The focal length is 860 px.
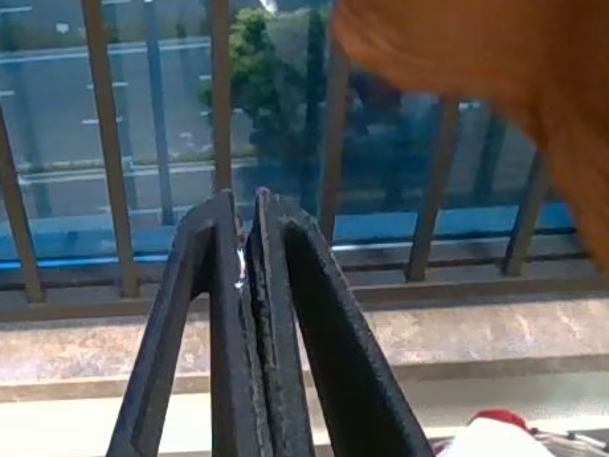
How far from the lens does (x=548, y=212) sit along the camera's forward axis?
121.7 cm

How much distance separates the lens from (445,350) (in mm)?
1211

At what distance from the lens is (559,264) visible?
4.134 ft

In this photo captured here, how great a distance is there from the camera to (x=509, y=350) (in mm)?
1217

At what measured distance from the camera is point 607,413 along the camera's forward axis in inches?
52.71

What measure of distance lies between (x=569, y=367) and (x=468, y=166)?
315 mm

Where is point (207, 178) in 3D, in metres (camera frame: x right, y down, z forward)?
(-0.130, -0.064, 1.086)

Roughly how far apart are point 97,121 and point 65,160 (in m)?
0.082

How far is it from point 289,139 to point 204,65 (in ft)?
0.510

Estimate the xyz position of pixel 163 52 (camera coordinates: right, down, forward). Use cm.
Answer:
(-16.3, -19.8, 95.7)

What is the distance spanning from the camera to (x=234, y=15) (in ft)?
3.077

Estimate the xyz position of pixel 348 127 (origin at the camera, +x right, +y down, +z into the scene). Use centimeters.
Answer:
(4.5, -12.2, 107.1)

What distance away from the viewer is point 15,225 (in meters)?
1.074

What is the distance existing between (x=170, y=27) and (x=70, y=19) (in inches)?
4.25

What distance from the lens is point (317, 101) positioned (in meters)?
1.038

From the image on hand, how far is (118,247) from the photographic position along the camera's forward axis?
112.2cm
